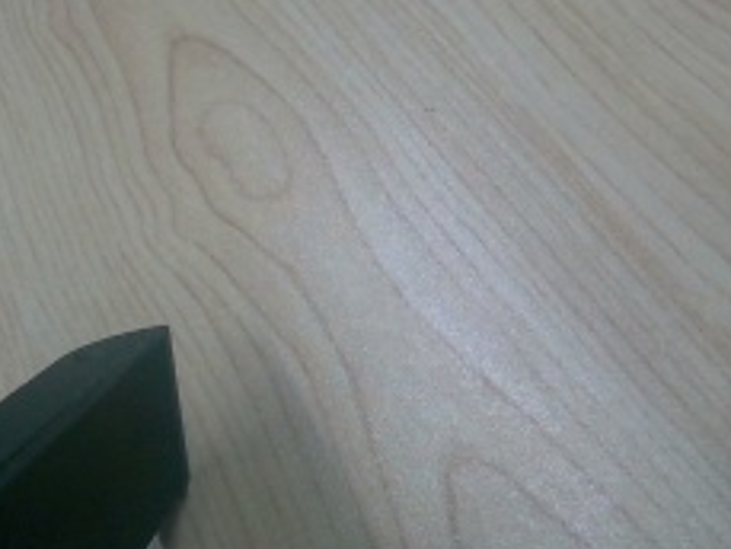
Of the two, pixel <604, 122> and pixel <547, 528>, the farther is pixel <604, 122>.
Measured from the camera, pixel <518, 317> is 114 millimeters away.
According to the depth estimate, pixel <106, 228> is 133 millimeters from the camera.
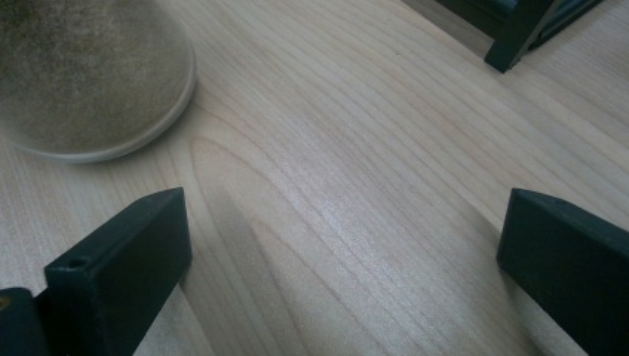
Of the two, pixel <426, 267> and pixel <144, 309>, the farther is pixel <426, 267>.
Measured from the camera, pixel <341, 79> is 166 millimeters away.
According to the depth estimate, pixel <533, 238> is 82 millimeters from the camera.
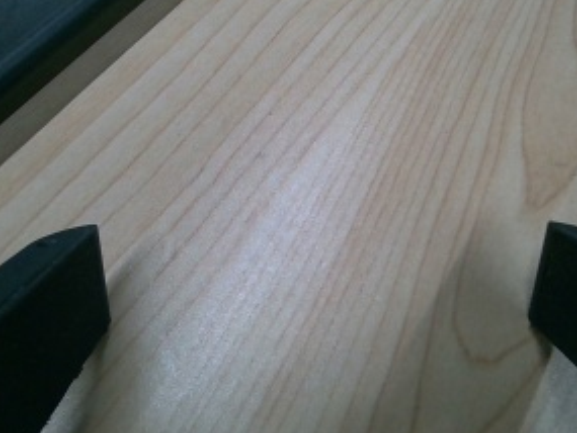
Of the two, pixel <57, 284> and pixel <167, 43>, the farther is pixel <167, 43>.
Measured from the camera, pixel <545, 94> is 137 millimeters away.
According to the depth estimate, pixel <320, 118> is 130 millimeters from the camera.
